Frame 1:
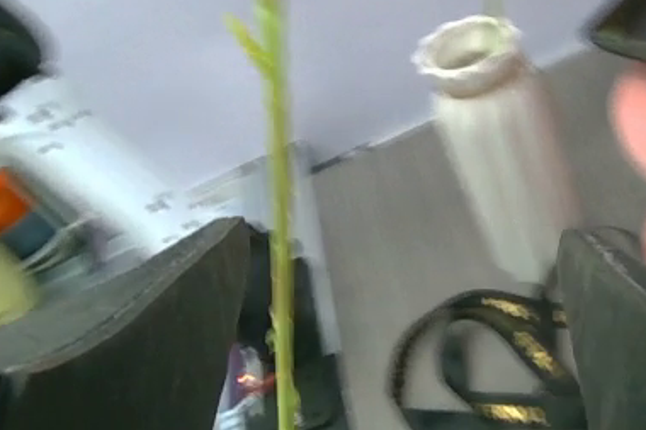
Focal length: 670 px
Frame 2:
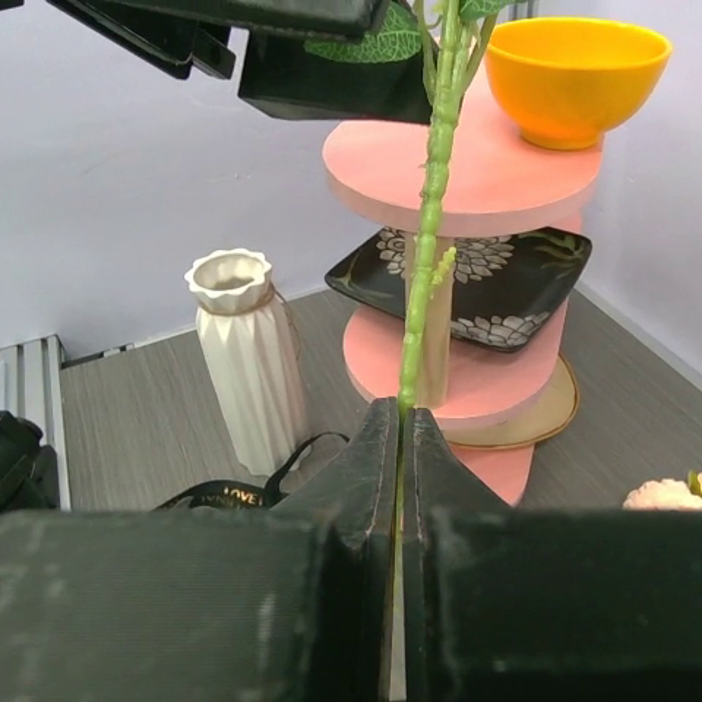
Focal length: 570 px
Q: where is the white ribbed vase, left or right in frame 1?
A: right
